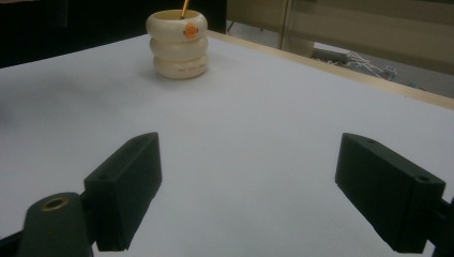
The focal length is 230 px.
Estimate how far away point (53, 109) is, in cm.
33.8
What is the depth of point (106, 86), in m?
0.396
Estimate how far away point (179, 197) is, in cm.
22.4
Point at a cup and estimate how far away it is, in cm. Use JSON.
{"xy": [179, 41], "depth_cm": 37.4}
